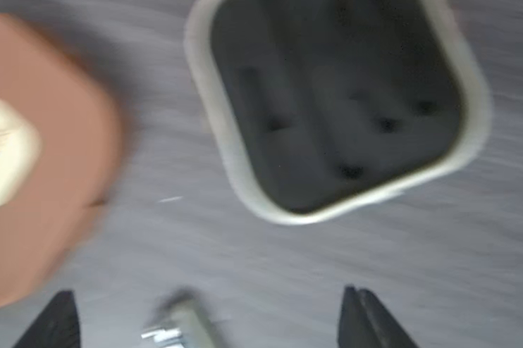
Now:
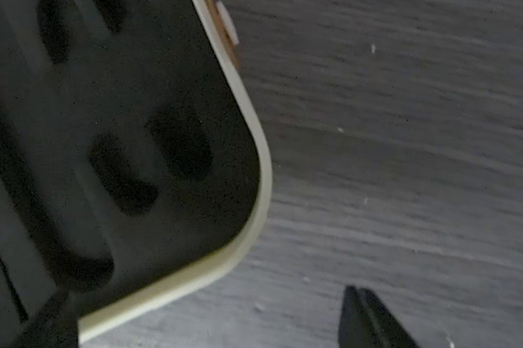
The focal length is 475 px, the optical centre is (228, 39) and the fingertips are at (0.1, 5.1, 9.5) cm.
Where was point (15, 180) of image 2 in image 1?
[310, 110]
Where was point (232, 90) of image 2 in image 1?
[452, 61]
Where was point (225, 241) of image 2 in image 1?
[445, 154]
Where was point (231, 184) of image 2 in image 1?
[445, 123]
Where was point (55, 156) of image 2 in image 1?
[336, 97]
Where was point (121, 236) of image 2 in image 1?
[376, 148]
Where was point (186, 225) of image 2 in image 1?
[416, 144]
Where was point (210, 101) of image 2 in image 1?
[434, 72]
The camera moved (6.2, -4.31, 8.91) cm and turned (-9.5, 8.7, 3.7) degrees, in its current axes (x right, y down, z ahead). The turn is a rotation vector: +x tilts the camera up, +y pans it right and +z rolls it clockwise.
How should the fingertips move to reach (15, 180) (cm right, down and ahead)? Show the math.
Match in image 1: (310, 110)
Lens distortion: small
Without the rotation = (310, 110) rotated by (9.5, -8.7, -3.7) degrees = (238, 27)
Disparity in x = 238 - 15 = 223 px
Pixels from centre = 238 - 228 = 10 px
Depth = (focal length × move right - pixels from centre × move ahead) / disparity = (475 × 6.2 - 10 × 8.91) / 223 = (2945 - 89.1) / 223 = 2855.9 / 223 = 12.8 cm
Right of the camera ≈ -5.7 cm
Down from the camera ≈ 3.6 cm
Offset = (right, down, depth) - fingertips = (-5.7, 3.6, 12.8) - (0.1, 5.1, 9.5) = (-5.8, -1.5, 3.3) cm
Between the fingers? no
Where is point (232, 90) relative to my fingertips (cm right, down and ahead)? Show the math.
Match in image 1: (452, 61)
Lens distortion: small
Without the rotation = (452, 61) rotated by (9.5, -8.7, -3.7) degrees = (369, -29)
Disparity in x = 369 - 232 = 137 px
Pixels from centre = 369 - 228 = 141 px
Depth = (focal length × move right - pixels from centre × move ahead) / disparity = (475 × 6.2 - 141 × 8.91) / 137 = (2945 - 1256.31) / 137 = 1688.69 / 137 = 12.3 cm
Right of the camera = (x - centre x) × depth / focal length = (232 - 228) × 12.3 / 475 = 0.1 cm
Down from the camera = (y - centre y) × depth / focal length = (90 - 39) × 12.3 / 475 = 1.3 cm
Offset = (right, down, depth) - fingertips = (0.1, 1.3, 12.3) - (0.1, 5.1, 9.5) = (0.0, -3.8, 2.8) cm
Between the fingers? no
